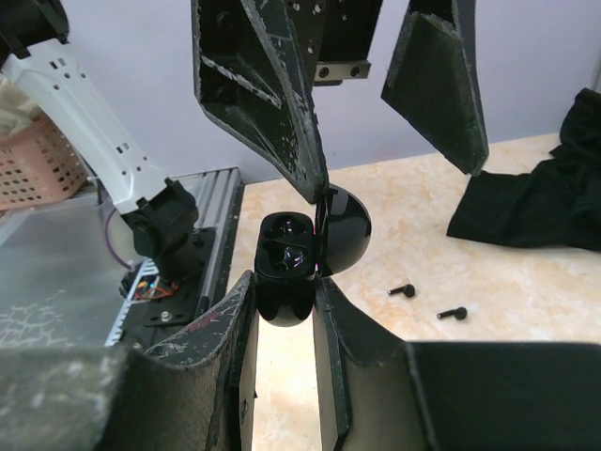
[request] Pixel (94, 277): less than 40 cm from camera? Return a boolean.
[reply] false
